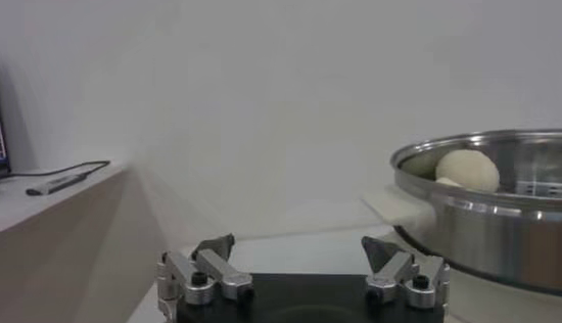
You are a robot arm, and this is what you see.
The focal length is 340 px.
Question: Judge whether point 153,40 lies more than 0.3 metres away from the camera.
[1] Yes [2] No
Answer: [1]

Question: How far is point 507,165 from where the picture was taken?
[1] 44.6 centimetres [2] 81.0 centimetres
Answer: [1]

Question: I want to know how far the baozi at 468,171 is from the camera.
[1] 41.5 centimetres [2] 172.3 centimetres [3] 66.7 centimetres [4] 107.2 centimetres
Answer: [1]

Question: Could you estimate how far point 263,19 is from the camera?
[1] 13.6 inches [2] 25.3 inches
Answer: [2]

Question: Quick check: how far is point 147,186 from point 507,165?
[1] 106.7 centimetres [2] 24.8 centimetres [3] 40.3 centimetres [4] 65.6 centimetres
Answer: [4]

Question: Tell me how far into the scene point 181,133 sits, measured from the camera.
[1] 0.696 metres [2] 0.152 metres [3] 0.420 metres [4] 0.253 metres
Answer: [1]

